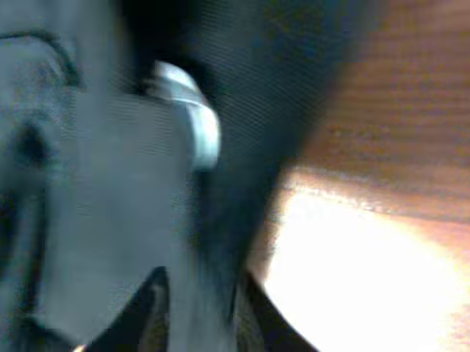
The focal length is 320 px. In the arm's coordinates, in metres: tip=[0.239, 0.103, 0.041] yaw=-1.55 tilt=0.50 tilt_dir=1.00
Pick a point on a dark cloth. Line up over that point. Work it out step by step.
Dark cloth: pixel (82, 245)
Spot straight below the gripper: (244, 239)
Gap right in the picture ≈ -0.080 m
Gap up in the picture ≈ -0.011 m
Picture right, in the arm's axes = (cos(yaw), sin(yaw)) = (cos(-1.55), sin(-1.55)) = (0.021, -1.000)
Picture up, in the arm's axes = (-sin(yaw), cos(yaw)) = (1.000, 0.021)
Move = gap right × picture right + gap up × picture up = -0.080 × (0.021, -1.000) + (-0.011) × (1.000, 0.021) = (-0.013, 0.080) m
Goal = tip + move = (0.239, 0.103) + (-0.013, 0.080) = (0.226, 0.183) m
Length of the move = √((-0.013)² + 0.080²) = 0.081 m
Lined up already (within 0.02 m)? 0.081 ≥ 0.02, so no
